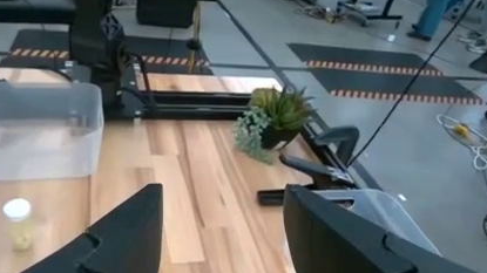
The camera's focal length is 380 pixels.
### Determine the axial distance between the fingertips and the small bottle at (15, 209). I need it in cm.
26 cm

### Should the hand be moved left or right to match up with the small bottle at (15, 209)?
left

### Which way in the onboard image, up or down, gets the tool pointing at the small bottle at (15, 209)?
down

